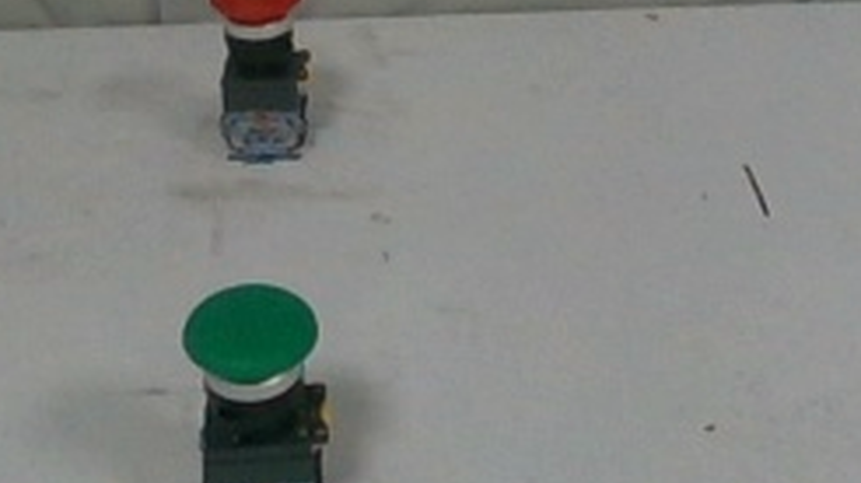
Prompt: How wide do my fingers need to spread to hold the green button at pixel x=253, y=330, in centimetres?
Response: 3.6

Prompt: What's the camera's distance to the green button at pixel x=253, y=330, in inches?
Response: 15.5

